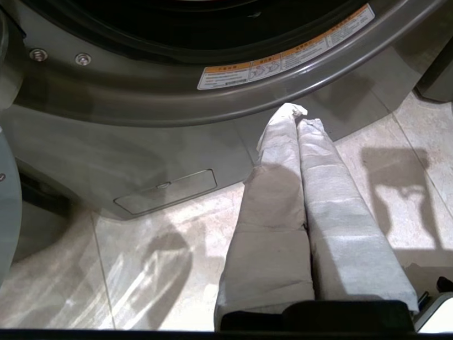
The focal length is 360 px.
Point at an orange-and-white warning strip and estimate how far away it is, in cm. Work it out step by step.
Pixel: (284, 60)
Endpoints: (198, 88), (373, 18)
Apparent size = √((373 − 198)² + (88 − 18)²) = 188 px
Real size ≈ 24.6 cm
Distance from the camera = focal length × real size ÷ apparent size = 360 × 24.6 ÷ 188 = 47.1 cm
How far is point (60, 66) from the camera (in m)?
0.328
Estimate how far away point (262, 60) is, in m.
0.450
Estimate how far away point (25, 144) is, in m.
0.359
